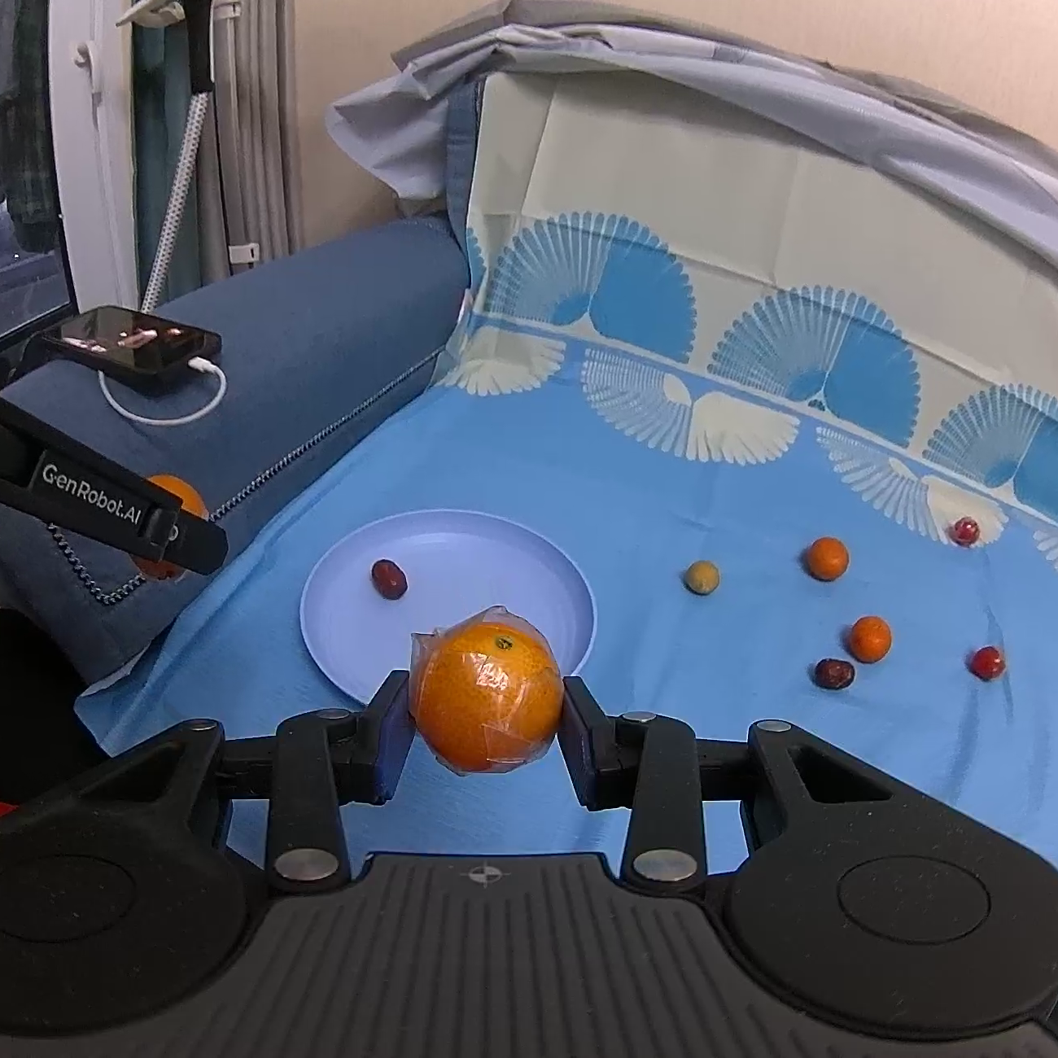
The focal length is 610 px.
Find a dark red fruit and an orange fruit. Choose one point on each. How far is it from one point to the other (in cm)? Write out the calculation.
Dark red fruit: at (386, 574), depth ≈ 42.8 cm
Orange fruit: at (490, 696), depth ≈ 11.8 cm
Gap in the image plane ≈ 7.4 cm
Depth gap = 42.8 - 11.8 = 31.0 cm
Total distance = √(gap in the image plane² + depth gap²) = √(7.4² + 31.0²) = 31.9 cm
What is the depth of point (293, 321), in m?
0.495
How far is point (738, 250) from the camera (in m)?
0.614
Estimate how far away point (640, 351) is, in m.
0.713
